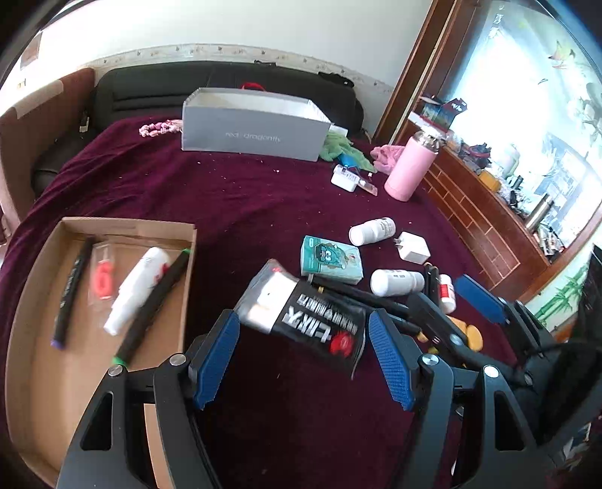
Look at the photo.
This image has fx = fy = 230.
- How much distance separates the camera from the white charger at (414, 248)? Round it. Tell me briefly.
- Looking through the camera, the white charger at (414, 248) is about 33 cm away.
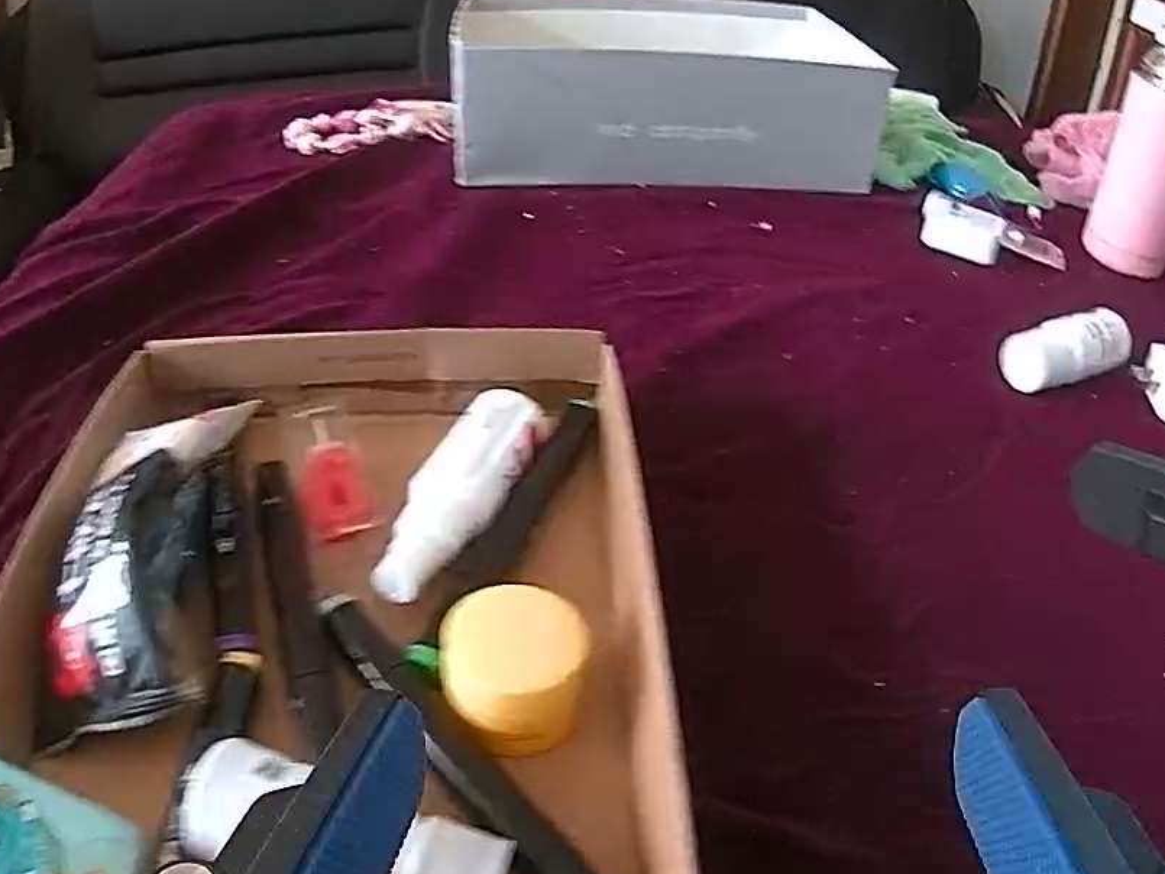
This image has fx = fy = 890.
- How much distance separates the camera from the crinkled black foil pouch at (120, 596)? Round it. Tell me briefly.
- Looking through the camera, the crinkled black foil pouch at (120, 596) is about 21 cm away.
